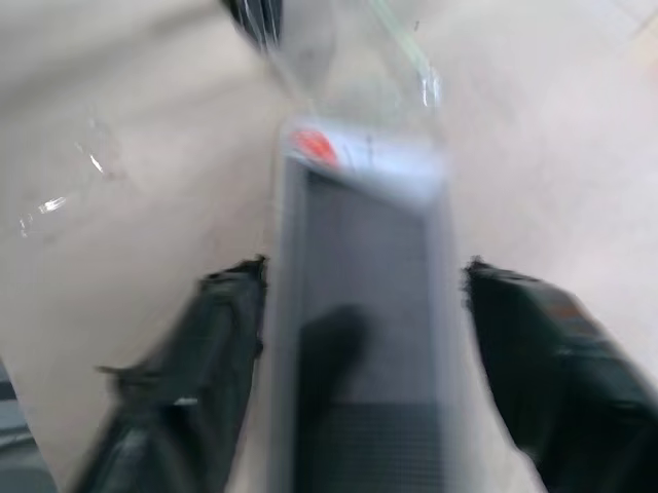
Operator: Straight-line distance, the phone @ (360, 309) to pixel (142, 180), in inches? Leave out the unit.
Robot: 4.4
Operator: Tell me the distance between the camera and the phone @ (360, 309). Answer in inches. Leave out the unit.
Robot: 4.8
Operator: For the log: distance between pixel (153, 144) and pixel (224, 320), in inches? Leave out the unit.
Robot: 5.4
